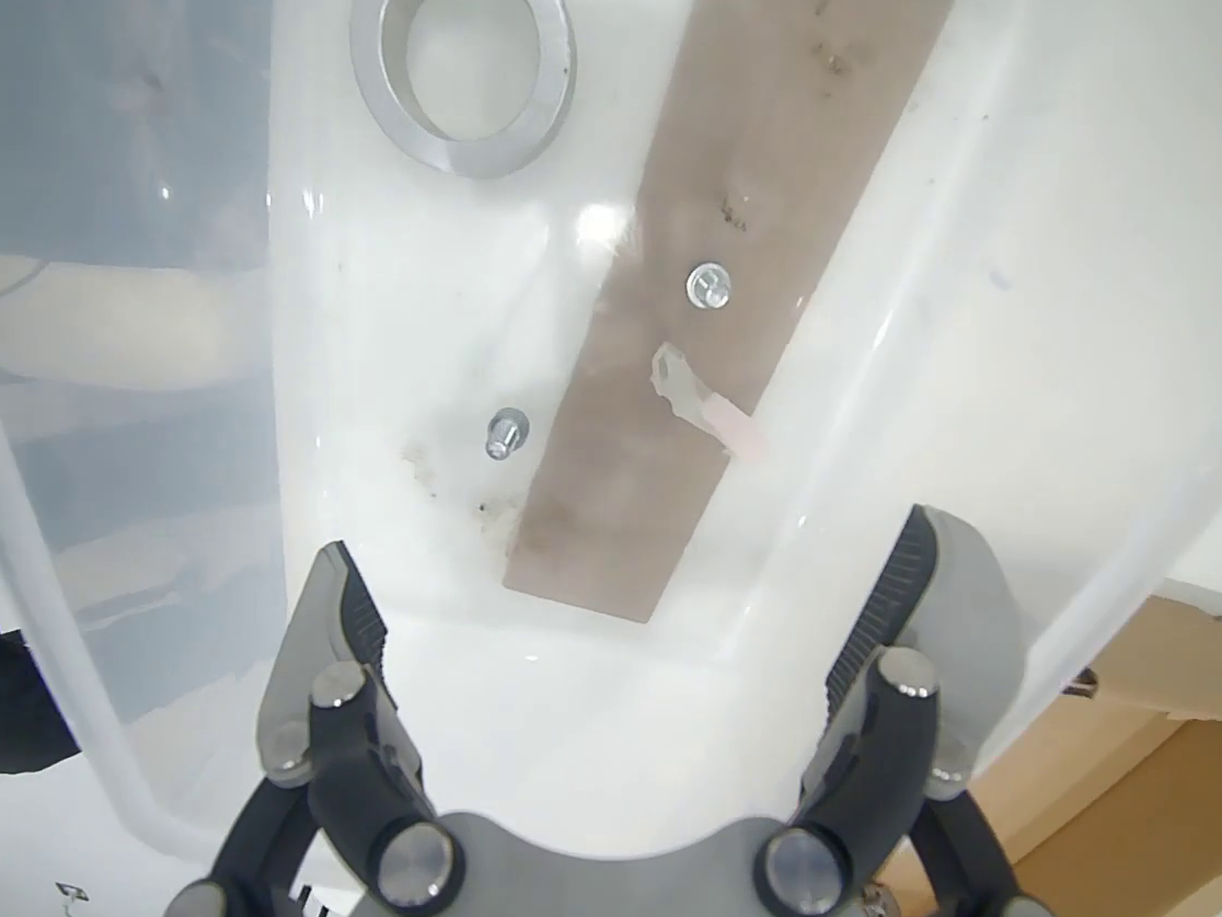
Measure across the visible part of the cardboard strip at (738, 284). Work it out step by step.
Actual size ≈ 5.7 cm
Edges: (626, 234), (801, 313)
Apparent size = √((801 − 626)² + (313 − 234)²) = 192 px
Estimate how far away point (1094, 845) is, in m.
0.301
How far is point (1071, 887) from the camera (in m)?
0.308
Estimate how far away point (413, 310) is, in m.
0.153
